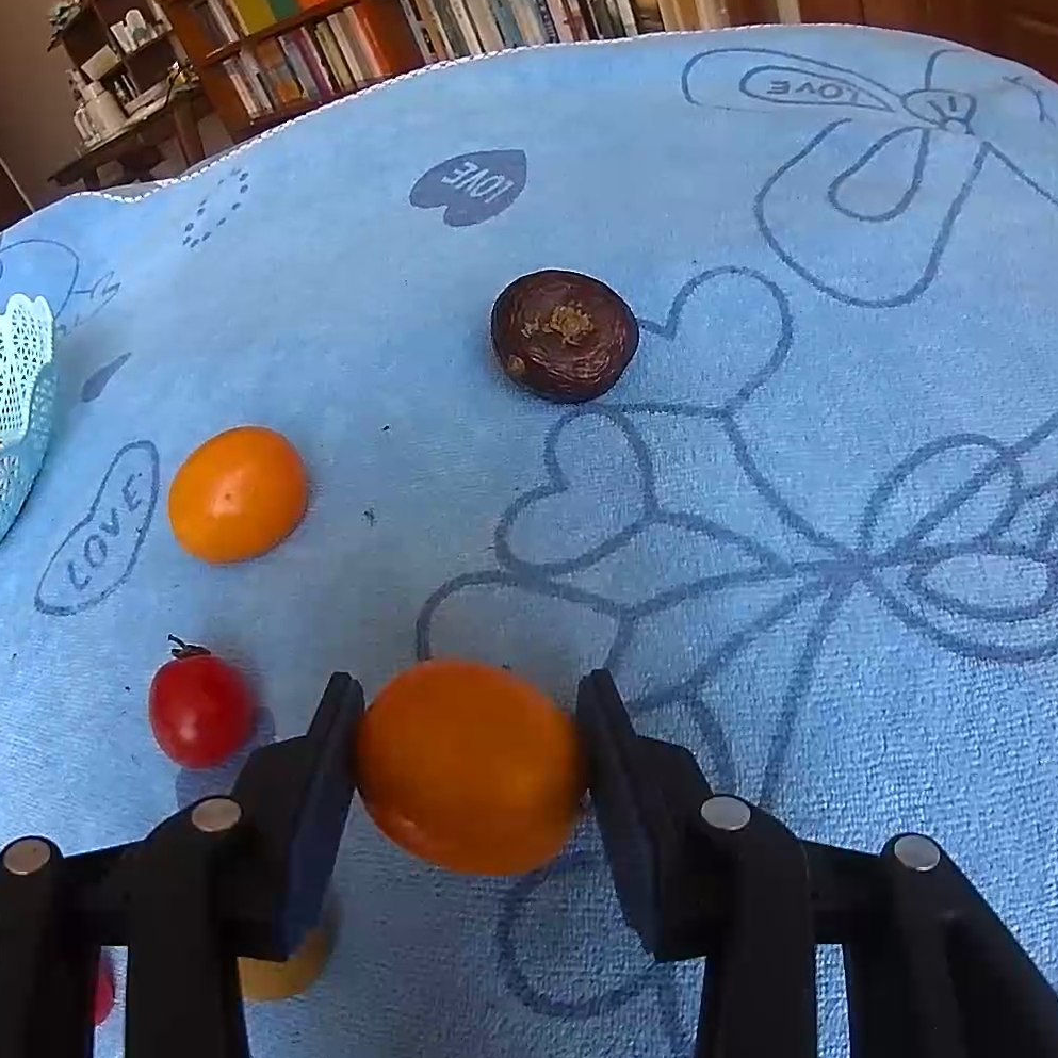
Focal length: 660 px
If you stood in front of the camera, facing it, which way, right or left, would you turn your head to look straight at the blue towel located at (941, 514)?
Left.
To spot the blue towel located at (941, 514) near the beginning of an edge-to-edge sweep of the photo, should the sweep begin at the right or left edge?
Right.
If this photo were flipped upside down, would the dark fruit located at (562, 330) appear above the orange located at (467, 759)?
No.
